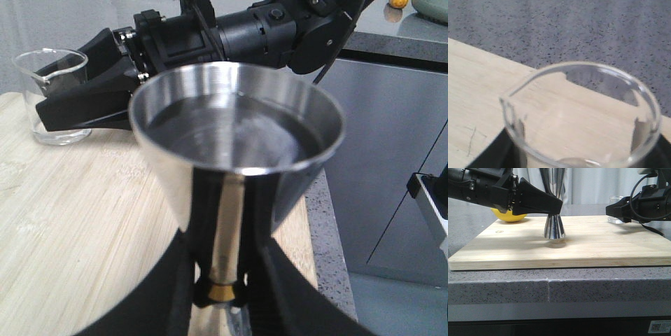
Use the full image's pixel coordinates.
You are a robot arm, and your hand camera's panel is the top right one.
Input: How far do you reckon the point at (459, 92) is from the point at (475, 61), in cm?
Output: 3.8
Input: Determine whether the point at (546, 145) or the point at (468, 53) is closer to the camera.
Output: point at (546, 145)
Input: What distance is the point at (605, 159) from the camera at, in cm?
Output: 13.7
